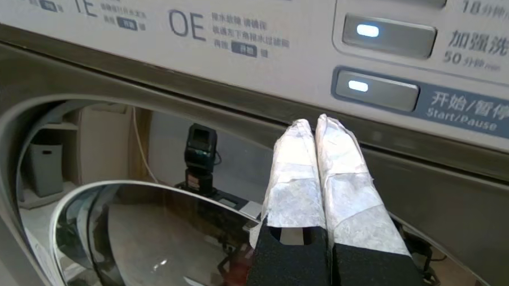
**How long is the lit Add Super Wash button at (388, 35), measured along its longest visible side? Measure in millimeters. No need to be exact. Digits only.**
31

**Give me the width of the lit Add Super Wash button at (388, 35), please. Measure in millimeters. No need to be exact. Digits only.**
11

